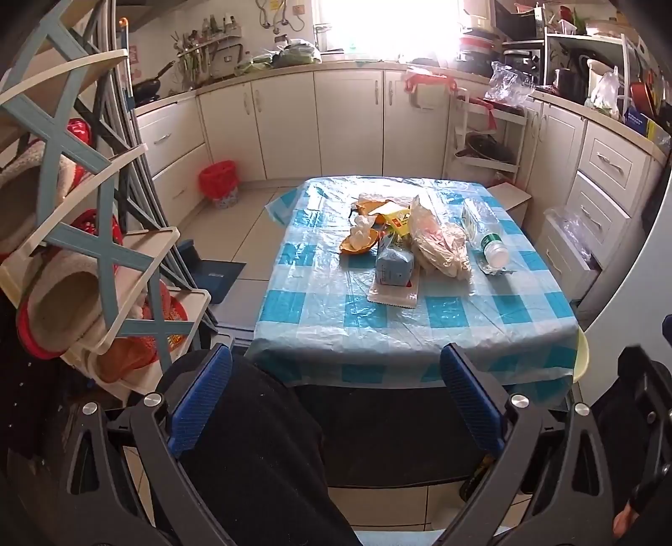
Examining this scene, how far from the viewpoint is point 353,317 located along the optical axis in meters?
0.33

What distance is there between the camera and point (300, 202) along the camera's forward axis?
0.56 metres

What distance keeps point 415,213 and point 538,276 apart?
256mm

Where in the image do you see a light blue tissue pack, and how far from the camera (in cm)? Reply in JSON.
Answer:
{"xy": [392, 266], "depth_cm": 34.4}

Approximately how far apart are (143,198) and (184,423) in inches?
24.36

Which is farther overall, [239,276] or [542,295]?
[239,276]

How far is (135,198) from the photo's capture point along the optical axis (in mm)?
461

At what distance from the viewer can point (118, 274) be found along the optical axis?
11.85 inches

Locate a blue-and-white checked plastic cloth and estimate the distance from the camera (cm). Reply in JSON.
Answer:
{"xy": [420, 318], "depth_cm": 31.9}

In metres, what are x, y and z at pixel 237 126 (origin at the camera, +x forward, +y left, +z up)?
(1.306, 0.584, 0.889)

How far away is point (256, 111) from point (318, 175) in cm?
55.9

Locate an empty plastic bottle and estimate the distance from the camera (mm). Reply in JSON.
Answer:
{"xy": [482, 234], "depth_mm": 385}

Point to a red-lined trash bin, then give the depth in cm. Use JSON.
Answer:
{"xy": [219, 182], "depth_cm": 134.5}

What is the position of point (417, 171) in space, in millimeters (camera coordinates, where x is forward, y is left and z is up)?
(1404, -496, 608)

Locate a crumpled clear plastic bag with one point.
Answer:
(439, 241)

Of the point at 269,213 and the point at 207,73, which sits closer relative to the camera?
the point at 269,213

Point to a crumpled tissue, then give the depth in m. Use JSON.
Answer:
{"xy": [359, 239], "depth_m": 0.417}

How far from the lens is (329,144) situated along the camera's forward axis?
1.36m

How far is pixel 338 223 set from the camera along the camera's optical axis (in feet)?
1.62

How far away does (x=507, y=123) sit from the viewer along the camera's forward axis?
40.15 inches

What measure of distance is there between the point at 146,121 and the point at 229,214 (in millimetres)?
749

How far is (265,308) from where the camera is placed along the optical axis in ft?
1.12

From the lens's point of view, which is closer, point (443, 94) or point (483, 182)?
point (443, 94)
